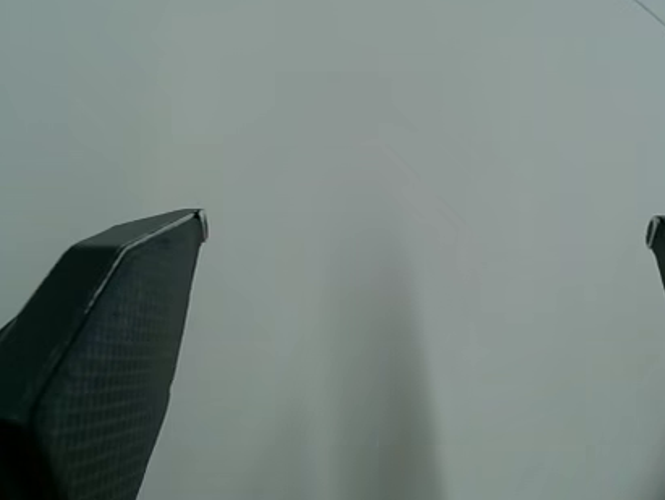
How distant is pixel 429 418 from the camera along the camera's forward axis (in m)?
0.144

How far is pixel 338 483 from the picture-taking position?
13.0cm

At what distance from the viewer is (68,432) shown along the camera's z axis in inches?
2.44

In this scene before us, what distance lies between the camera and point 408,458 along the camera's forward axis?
137mm

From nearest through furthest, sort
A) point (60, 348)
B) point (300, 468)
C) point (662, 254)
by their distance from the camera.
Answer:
point (60, 348), point (662, 254), point (300, 468)

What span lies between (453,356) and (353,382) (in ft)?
0.089

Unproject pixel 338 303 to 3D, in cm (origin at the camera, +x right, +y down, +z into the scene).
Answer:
(0.2, 1.3, 15.6)

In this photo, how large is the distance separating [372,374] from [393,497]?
0.089 ft

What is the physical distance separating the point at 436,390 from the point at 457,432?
0.010m

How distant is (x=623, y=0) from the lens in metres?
0.298

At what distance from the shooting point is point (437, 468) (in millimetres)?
137

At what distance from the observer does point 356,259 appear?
0.165 metres

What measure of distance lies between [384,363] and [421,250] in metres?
0.036

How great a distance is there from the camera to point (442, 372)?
5.98 inches

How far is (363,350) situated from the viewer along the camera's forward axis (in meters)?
0.150

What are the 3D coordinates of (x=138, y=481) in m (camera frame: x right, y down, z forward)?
(-0.022, 0.027, 0.077)

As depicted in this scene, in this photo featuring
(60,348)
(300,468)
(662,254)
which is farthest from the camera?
(300,468)

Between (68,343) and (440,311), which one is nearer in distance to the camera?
(68,343)

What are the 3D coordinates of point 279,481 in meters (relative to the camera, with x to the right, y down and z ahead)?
(-0.010, 0.044, 0.126)

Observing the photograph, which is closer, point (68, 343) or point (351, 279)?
point (68, 343)
